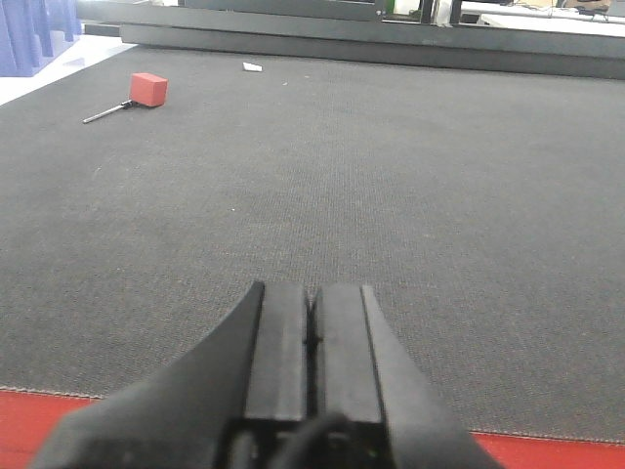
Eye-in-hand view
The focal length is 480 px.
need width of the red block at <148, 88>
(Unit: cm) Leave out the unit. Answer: 4.5
